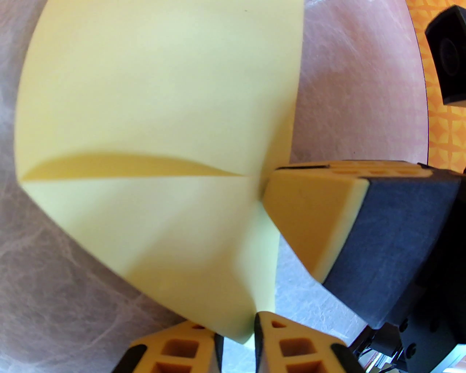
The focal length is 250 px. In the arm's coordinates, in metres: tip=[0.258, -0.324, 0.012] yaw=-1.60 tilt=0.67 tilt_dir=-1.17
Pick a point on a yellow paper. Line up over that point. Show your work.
Yellow paper: at (156, 112)
Where the gripper would land: (219, 308)
Error right in the picture: about -0.022 m
Error up in the picture: about 0.073 m
Picture right, in the arm's axes = (cos(yaw), sin(yaw)) = (cos(-1.60), sin(-1.60)) = (-0.029, -1.000)
Picture up, in the arm's axes = (-sin(yaw), cos(yaw)) = (1.000, -0.029)
Move = error right * picture right + error up * picture up = -0.022 * (-0.029, -1.000) + 0.073 * (1.000, -0.029) = (0.074, 0.020) m
Goal = tip + move = (0.258, -0.324) + (0.074, 0.020) = (0.332, -0.304) m
Length of the move = sqrt(0.074^2 + 0.020^2) = 0.077 m
Already lined up (within 0.02 m)? 0.077 >= 0.02, so no
